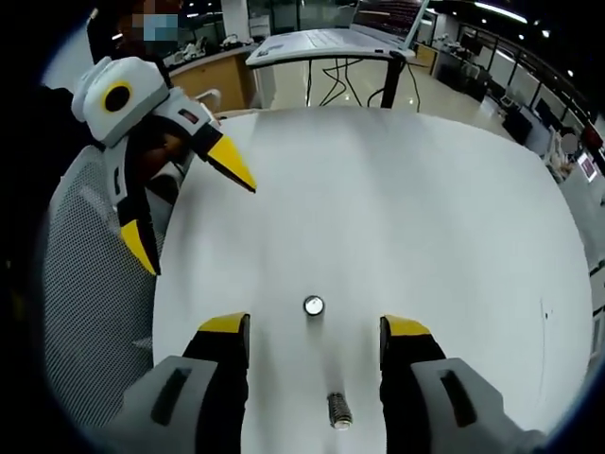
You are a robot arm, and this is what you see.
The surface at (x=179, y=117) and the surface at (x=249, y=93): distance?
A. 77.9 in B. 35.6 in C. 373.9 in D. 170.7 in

A. 77.9 in

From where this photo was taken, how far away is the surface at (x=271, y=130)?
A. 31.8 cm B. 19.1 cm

A. 31.8 cm

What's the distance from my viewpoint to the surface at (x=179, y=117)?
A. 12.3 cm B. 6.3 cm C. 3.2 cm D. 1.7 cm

A. 12.3 cm

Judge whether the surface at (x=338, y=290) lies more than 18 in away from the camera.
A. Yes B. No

B. No

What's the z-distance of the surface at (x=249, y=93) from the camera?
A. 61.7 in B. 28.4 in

A. 61.7 in

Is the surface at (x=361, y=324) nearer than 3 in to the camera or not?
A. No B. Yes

A. No

